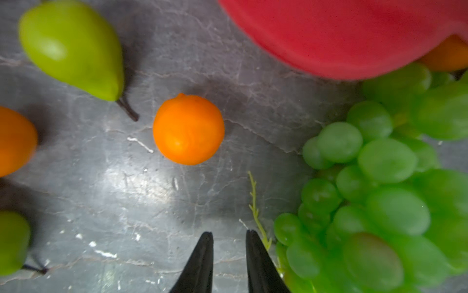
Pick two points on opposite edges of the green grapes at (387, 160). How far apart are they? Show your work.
Physical span ≈ 1.9 cm
Edges: (378, 182), (396, 140)
Span in pixels = sqrt((396 - 378)^2 + (182 - 140)^2) = 46 px
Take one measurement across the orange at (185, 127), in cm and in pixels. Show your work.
Physical span ≈ 3.1 cm
Edges: (155, 116), (221, 142)
Span in pixels = sqrt((221 - 155)^2 + (142 - 116)^2) = 71 px
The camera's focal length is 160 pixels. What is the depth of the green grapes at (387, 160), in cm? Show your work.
Distance = focal length * physical span / span in pixels = 160 * 1.9 / 46 = 6.6 cm
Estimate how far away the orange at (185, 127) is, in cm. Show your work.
Distance = focal length * physical span / span in pixels = 160 * 3.1 / 71 = 7.0 cm
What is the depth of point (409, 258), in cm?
6.4
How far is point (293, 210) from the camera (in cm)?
11.6
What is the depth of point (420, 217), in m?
0.065
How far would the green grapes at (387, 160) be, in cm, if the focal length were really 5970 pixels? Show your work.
Distance = focal length * physical span / span in pixels = 5970 * 1.9 / 46 = 246.6 cm
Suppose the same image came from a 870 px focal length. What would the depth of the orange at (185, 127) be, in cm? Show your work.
Distance = focal length * physical span / span in pixels = 870 * 3.1 / 71 = 38.0 cm
